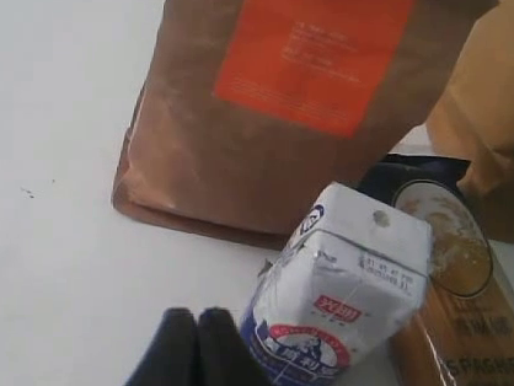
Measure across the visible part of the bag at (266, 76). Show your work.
Physical size: about 12.0 cm
Edges: (156, 44), (419, 122)
Apparent size = sqrt((419 - 156)^2 + (122 - 44)^2) = 274 px
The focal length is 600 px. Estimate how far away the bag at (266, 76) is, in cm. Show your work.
Depth = focal length * physical size / apparent size = 600 * 12.0 / 274 = 26.3 cm
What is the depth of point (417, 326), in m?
0.303
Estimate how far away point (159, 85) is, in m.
0.262
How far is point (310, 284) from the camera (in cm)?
22.1
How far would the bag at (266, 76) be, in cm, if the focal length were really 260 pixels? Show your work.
Depth = focal length * physical size / apparent size = 260 * 12.0 / 274 = 11.4 cm
